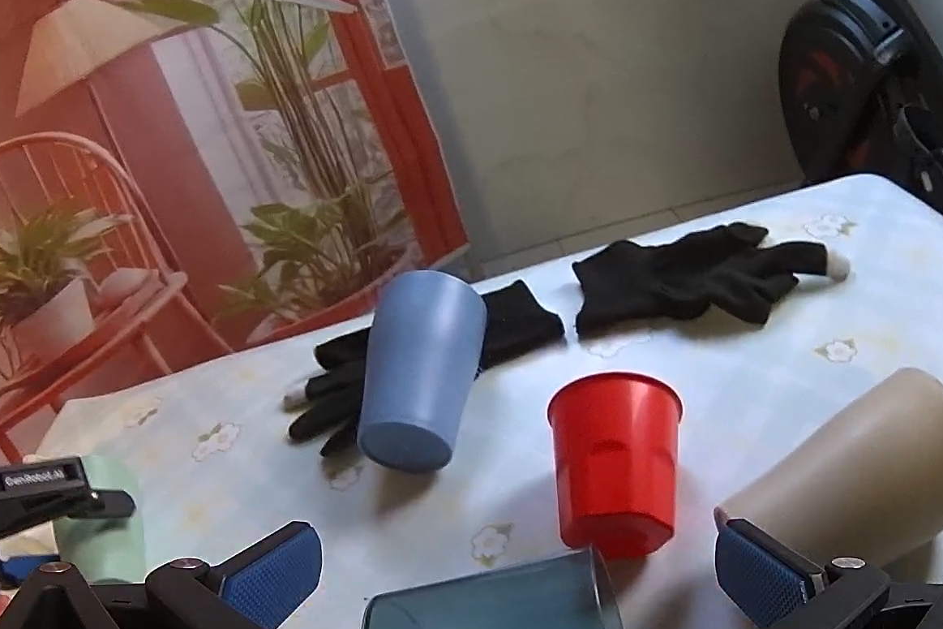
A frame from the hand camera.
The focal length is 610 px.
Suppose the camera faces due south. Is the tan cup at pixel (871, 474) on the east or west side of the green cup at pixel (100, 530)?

west

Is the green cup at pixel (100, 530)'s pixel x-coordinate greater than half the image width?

no

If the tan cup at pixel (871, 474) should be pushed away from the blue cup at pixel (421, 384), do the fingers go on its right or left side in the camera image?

left

